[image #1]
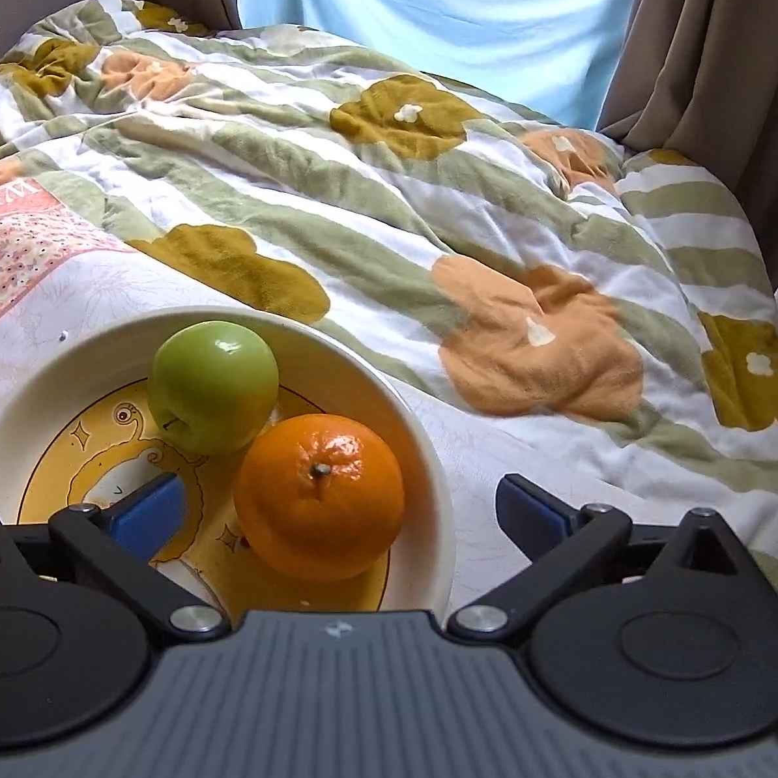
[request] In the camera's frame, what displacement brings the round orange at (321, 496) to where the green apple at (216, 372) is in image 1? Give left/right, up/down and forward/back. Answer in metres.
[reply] Left 0.040 metres, up 0.038 metres, forward 0.028 metres
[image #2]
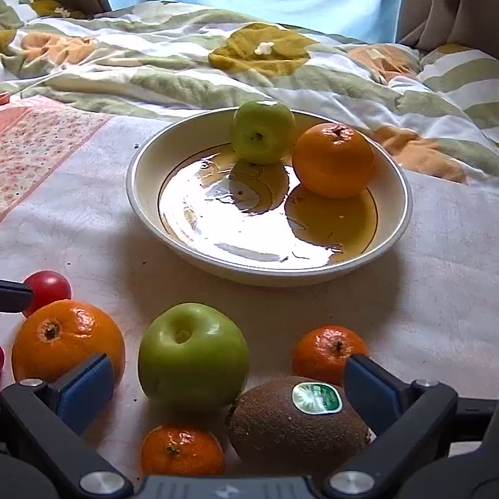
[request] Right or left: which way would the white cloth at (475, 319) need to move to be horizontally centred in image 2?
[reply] Left
